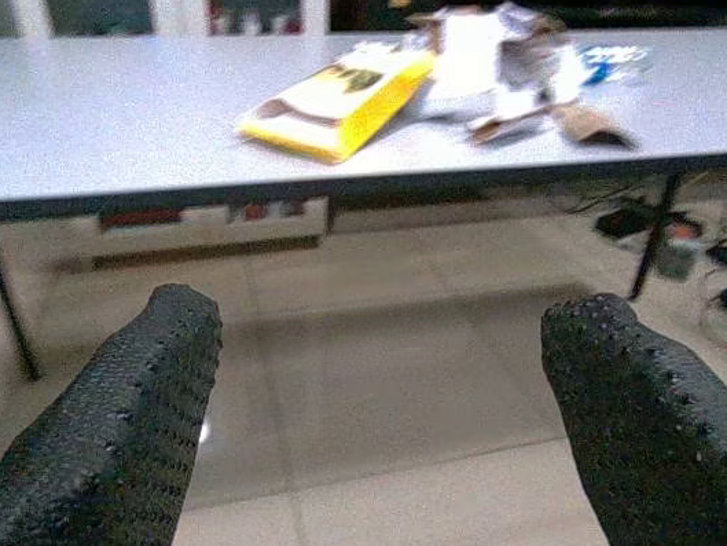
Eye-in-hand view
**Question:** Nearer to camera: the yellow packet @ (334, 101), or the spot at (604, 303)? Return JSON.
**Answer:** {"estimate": "spot at (604, 303)"}

